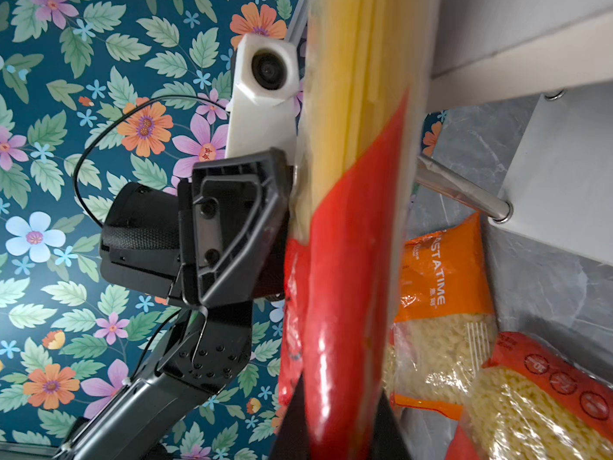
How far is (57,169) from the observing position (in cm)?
57.7

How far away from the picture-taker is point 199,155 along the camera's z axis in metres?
0.619

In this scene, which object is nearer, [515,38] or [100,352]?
[515,38]

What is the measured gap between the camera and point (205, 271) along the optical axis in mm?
157

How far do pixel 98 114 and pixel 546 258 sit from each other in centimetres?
76.8

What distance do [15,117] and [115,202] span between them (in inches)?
20.68

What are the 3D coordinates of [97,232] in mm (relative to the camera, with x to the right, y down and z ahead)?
(-400, 2, 609)

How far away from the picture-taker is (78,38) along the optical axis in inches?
21.33

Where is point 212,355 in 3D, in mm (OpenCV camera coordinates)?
(-75, 95, 252)

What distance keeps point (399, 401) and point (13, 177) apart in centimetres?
75.9

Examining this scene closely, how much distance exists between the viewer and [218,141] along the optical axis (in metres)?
0.620

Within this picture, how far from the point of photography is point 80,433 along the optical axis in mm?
304

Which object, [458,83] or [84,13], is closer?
[458,83]

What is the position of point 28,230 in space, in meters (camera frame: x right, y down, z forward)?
(-0.502, -0.002, 0.588)

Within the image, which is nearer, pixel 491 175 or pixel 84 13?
pixel 491 175

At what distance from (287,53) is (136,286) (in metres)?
0.196

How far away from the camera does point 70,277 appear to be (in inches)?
24.24

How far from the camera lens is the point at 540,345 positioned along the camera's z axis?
0.995ft

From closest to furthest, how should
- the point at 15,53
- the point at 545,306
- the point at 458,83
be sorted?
the point at 458,83, the point at 545,306, the point at 15,53

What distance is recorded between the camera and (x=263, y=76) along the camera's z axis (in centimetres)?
17.3

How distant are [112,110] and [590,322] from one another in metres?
0.789

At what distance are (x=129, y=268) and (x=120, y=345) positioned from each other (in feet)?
1.748

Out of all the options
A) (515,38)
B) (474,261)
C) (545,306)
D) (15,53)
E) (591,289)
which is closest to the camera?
(515,38)
